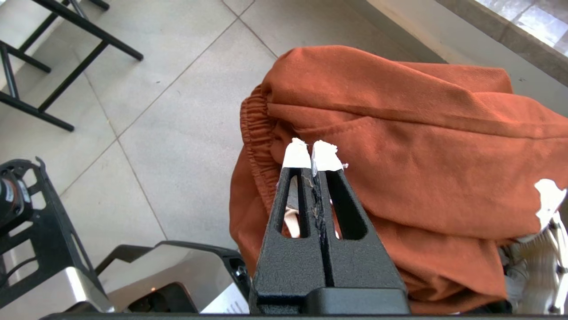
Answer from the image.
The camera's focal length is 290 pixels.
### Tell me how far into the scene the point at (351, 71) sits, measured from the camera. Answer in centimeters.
22.4

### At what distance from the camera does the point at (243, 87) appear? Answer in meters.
0.871

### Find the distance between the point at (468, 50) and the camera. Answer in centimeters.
53.2

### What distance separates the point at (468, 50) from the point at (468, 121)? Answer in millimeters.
442

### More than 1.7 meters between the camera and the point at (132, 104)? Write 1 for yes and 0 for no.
0

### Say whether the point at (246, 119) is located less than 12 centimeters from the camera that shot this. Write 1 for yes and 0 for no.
0

